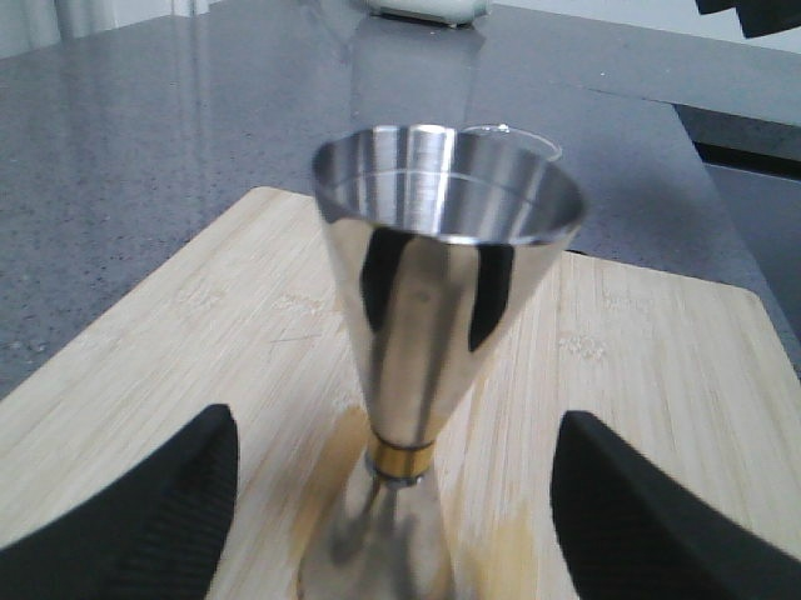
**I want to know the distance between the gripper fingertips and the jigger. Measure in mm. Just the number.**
45

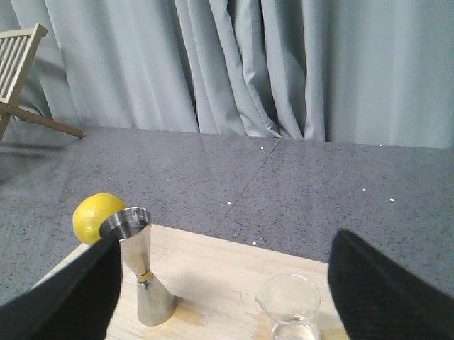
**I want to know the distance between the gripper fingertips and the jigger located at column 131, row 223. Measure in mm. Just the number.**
223

